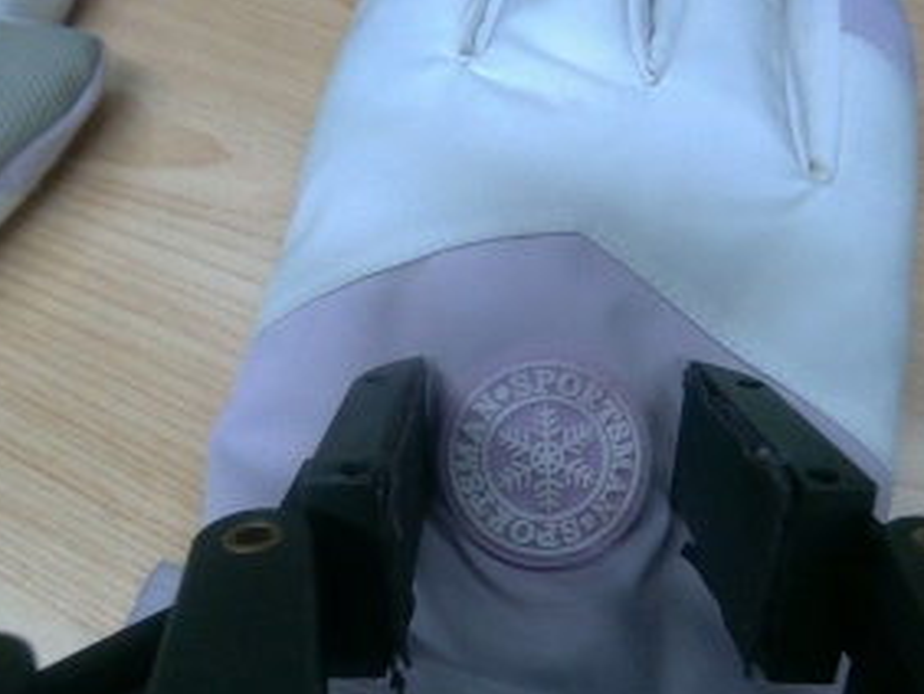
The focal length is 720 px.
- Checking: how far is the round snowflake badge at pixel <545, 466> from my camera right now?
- 3.9 in or so.
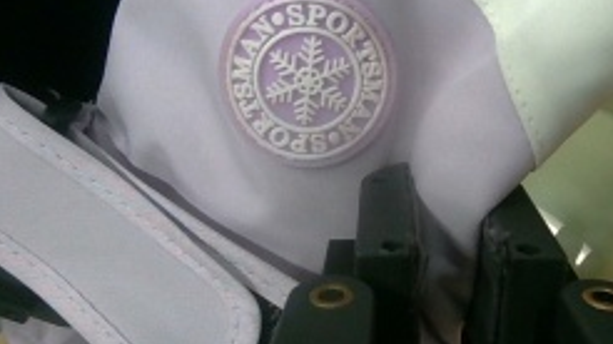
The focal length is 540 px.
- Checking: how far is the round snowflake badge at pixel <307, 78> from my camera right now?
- 3.5 in or so.
